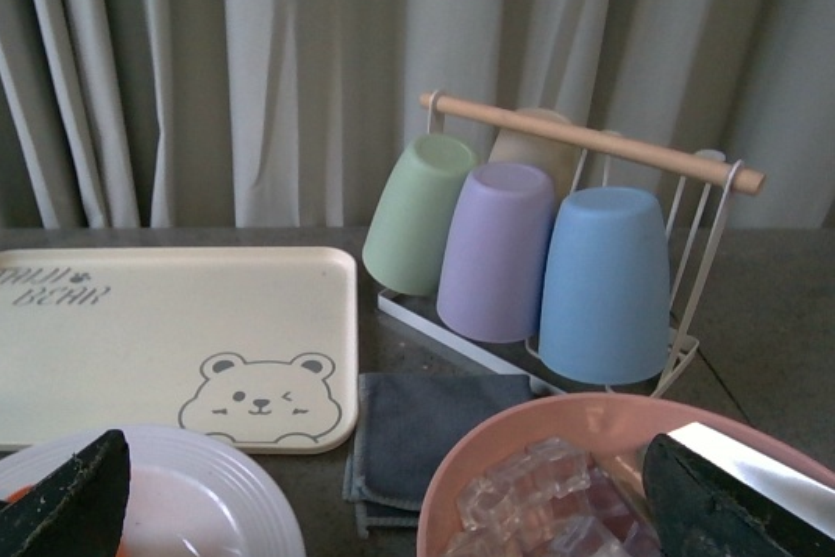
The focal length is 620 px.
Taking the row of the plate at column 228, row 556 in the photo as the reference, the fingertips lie above it.
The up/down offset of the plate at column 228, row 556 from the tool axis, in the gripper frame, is 0.205 metres down.
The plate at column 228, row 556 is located 0.258 metres from the end effector's fingertips.
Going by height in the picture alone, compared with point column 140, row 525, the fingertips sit higher.
